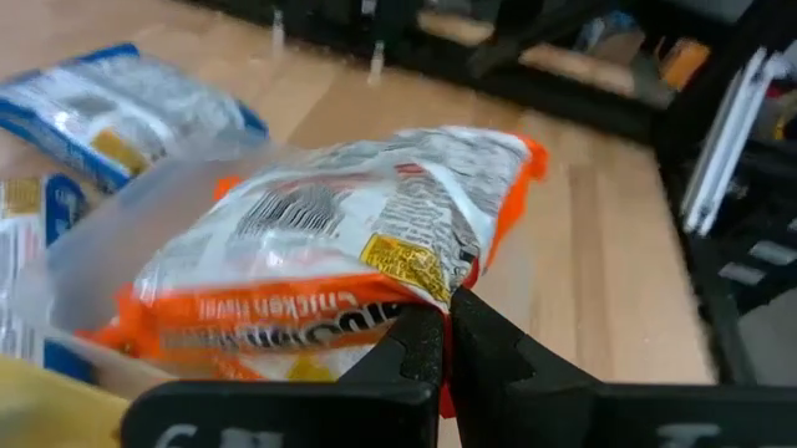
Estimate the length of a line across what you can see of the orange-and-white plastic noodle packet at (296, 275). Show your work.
True size ≈ 14.1 cm
Edges: (157, 359), (523, 139)
Apparent size = √((523 - 157)² + (359 - 139)²) = 427 px
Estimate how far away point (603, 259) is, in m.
0.31
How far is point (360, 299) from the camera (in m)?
0.10
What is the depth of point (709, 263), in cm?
31.9
